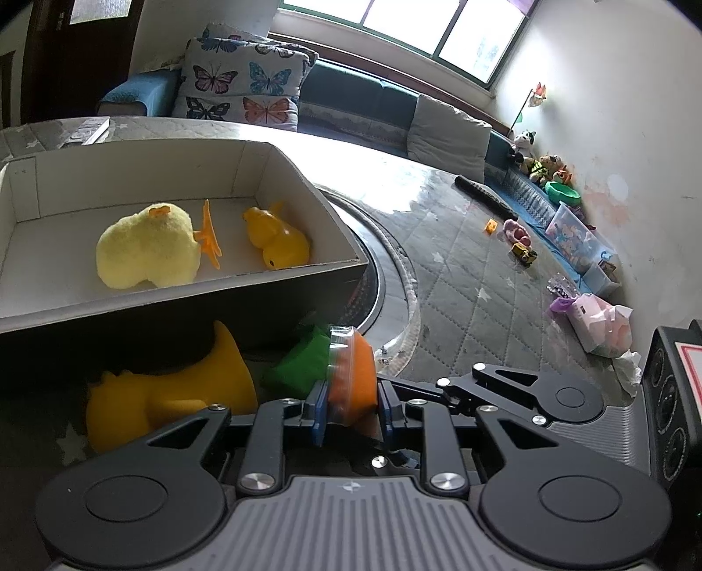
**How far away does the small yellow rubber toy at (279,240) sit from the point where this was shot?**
24.9 centimeters

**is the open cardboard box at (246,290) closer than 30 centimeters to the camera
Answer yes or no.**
yes

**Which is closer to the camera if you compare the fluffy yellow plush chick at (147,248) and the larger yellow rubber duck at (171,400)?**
the larger yellow rubber duck

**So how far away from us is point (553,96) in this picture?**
181.4 centimeters

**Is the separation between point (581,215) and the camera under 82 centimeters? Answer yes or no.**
no

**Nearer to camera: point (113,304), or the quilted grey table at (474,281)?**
point (113,304)

